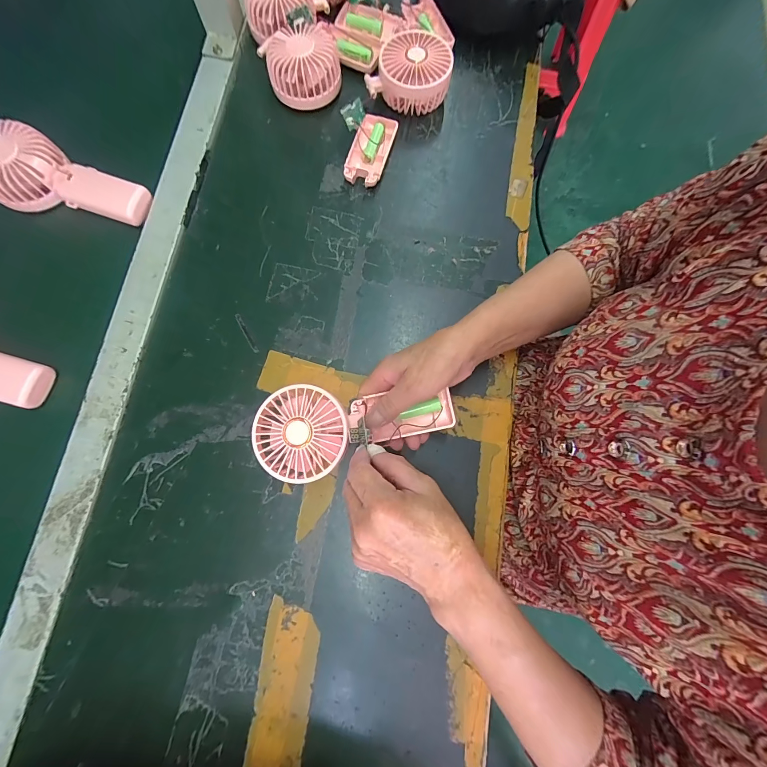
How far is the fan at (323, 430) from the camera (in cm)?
30.8
